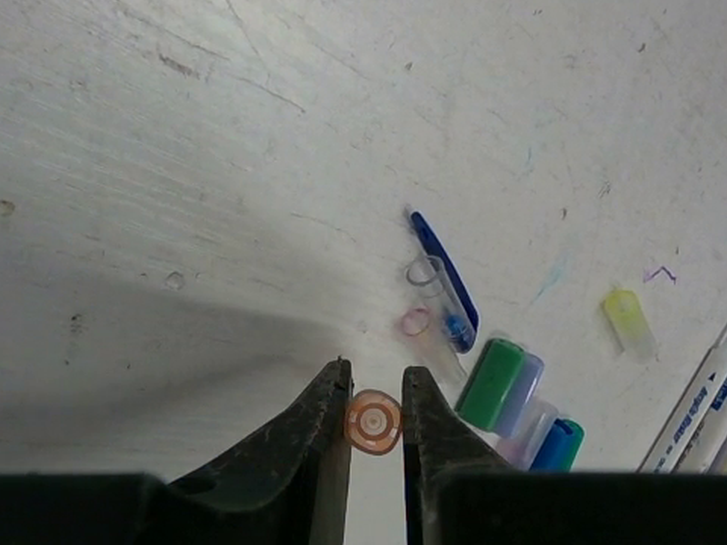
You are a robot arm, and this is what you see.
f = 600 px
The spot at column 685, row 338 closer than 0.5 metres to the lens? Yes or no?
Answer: Yes
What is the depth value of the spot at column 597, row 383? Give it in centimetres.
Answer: Estimated at 24.9 centimetres.
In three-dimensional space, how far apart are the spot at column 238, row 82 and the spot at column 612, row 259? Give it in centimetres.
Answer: The distance is about 15.5 centimetres.
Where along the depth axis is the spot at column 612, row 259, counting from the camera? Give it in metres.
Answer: Maybe 0.219 metres.
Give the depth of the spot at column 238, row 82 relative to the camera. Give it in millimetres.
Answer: Roughly 125 millimetres.
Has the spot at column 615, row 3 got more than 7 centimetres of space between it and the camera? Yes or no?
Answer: Yes
